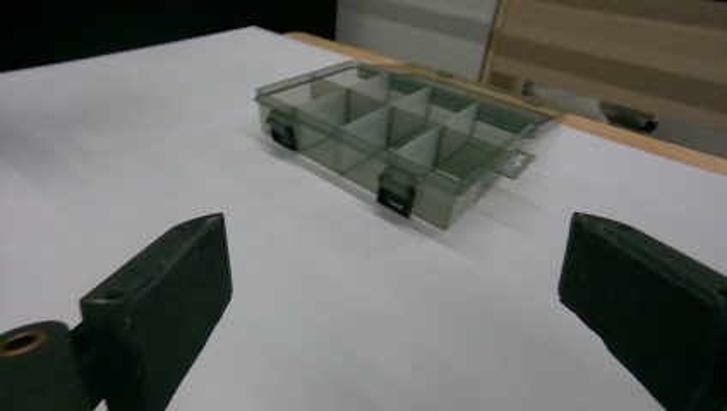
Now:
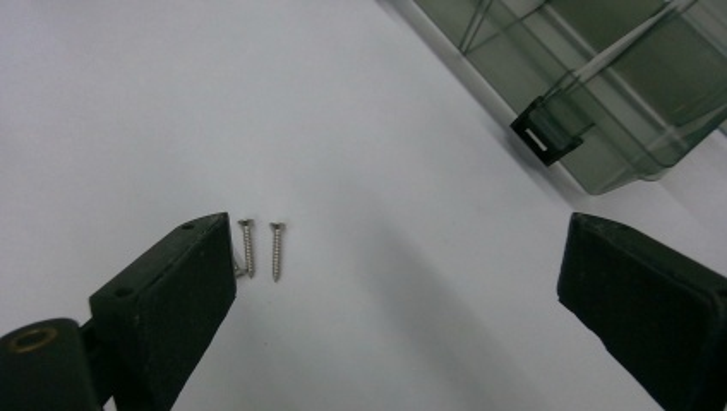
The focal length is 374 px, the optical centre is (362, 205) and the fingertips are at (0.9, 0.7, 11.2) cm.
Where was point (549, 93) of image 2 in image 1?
[386, 168]
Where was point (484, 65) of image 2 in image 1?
[356, 177]
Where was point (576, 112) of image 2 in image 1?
[404, 172]
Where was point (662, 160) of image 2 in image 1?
[464, 181]
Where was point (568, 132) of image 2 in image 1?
[402, 183]
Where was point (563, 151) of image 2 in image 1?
[408, 200]
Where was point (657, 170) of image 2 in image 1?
[464, 190]
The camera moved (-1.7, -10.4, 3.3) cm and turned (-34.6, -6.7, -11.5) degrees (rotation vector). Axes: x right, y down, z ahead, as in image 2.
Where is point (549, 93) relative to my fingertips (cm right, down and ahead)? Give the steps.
In image 1: (386, 168)
Lens distortion: small
Corrected for the turn = (386, 168) rotated by (34.6, 6.7, 11.5) degrees = (483, -100)
Parallax in y = -100 − 93 = -193 px
Pixels from centre = -100 − 205 = -305 px
Depth = (focal length × move down − pixels from centre × move ahead) ÷ parallax = (374 × (-10.4) − (-305) × 3.3) ÷ (-193) = (-3889.6 − (-1006.5)) ÷ (-193) = -2883.1 ÷ (-193) = 14.9 cm
Right of the camera = (x − centre x) × depth ÷ focal length = (549 − 362) × 14.9 ÷ 374 = 7.5 cm
Down from the camera = (y − centre y) × depth ÷ focal length = (93 − 205) × 14.9 ÷ 374 = -4.5 cm
Offset = (right, down, depth) − fingertips = (7.5, -4.5, 14.9) − (0.9, 0.7, 11.2) = (6.6, -5.2, 3.7) cm
Is that point where the fingertips would close? no
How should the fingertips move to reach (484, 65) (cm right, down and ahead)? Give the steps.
In image 1: (356, 177)
Lens distortion: small
Corrected for the turn = (356, 177) rotated by (34.6, 6.7, 11.5) degrees = (441, -92)
Parallax in y = -92 − 65 = -157 px
Pixels from centre = -92 − 205 = -297 px
Depth = (focal length × move down − pixels from centre × move ahead) ÷ parallax = (374 × (-10.4) − (-297) × 3.3) ÷ (-157) = (-3889.6 − (-980.1)) ÷ (-157) = -2909.5 ÷ (-157) = 18.5 cm
Right of the camera = (x − centre x) × depth ÷ focal length = (484 − 362) × 18.5 ÷ 374 = 6.0 cm
Down from the camera = (y − centre y) × depth ÷ focal length = (65 − 205) × 18.5 ÷ 374 = -6.9 cm
Offset = (right, down, depth) − fingertips = (6.0, -6.9, 18.5) − (0.9, 0.7, 11.2) = (5.1, -7.6, 7.3) cm
Is that point where the fingertips would close? no
